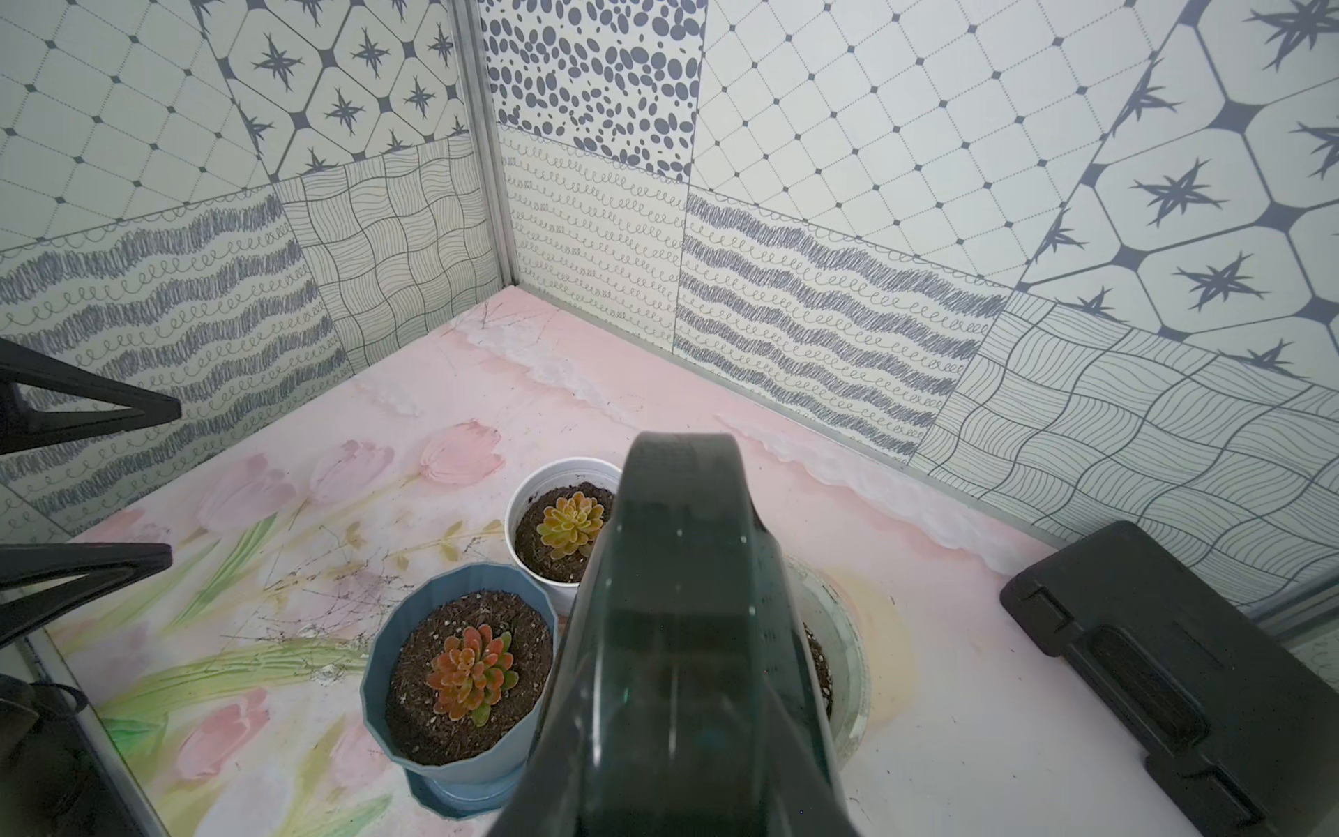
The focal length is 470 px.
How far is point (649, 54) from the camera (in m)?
0.59
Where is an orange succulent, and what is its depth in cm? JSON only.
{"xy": [471, 675], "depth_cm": 35.1}
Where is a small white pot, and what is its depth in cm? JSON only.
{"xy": [569, 472], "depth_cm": 48.8}
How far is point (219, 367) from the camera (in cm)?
61.6
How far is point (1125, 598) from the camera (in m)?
0.48
